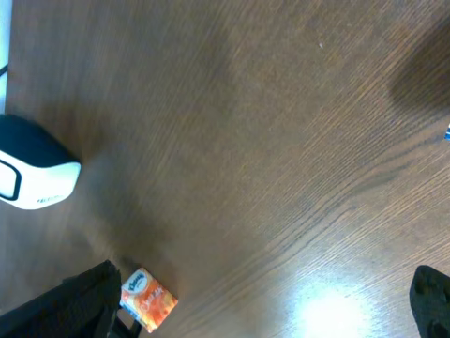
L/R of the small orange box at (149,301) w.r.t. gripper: Left.
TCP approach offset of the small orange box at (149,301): 24.0 cm.
